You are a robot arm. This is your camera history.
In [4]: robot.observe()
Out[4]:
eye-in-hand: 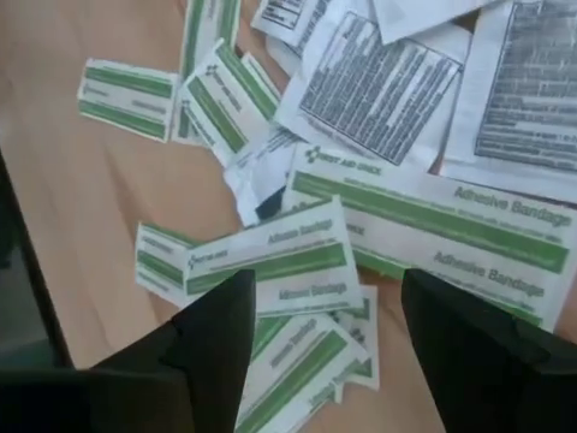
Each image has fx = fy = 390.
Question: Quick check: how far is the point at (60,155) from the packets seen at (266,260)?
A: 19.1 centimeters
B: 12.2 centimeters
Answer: A

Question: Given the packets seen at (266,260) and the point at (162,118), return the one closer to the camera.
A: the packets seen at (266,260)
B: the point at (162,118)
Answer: A

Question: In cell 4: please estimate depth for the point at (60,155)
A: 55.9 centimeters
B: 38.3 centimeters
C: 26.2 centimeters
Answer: C

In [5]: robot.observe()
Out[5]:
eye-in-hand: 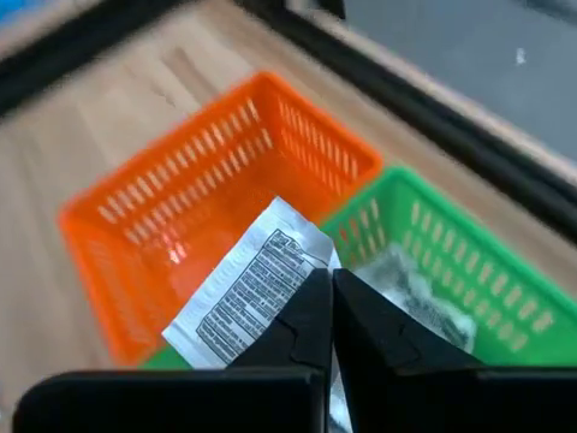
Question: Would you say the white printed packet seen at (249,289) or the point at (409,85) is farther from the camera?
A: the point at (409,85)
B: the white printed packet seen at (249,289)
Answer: A

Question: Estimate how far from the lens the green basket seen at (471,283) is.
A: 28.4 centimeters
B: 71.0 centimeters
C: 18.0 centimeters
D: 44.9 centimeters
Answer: C

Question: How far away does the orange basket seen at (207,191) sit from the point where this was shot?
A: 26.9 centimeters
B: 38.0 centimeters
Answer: A

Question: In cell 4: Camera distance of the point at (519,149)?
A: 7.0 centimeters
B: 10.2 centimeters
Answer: B

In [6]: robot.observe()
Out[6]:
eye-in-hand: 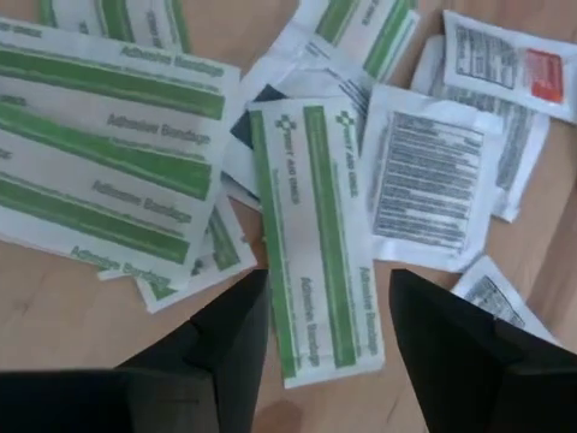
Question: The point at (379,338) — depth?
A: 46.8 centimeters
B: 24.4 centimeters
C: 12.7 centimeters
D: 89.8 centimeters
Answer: C

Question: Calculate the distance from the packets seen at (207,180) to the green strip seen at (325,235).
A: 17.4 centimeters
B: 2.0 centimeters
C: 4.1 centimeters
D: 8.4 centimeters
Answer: C

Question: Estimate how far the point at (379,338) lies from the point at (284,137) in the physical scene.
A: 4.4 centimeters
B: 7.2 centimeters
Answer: B

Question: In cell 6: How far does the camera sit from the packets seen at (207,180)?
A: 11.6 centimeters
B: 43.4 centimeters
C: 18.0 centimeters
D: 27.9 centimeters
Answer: A

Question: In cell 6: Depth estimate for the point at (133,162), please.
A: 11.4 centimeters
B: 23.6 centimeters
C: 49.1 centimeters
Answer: A

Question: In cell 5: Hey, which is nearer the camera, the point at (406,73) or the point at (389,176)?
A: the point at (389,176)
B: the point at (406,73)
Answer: A

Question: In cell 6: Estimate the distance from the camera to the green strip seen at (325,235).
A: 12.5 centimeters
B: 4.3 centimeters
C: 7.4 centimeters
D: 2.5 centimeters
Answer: A

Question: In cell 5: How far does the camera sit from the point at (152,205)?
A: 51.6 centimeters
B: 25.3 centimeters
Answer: B

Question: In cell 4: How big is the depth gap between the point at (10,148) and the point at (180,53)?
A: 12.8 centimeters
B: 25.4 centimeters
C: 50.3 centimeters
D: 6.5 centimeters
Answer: A

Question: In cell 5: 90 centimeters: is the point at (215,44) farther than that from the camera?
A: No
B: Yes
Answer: A

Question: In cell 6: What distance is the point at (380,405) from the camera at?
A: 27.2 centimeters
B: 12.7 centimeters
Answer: B

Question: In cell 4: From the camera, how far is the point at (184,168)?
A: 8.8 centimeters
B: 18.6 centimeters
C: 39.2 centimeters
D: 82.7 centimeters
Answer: B

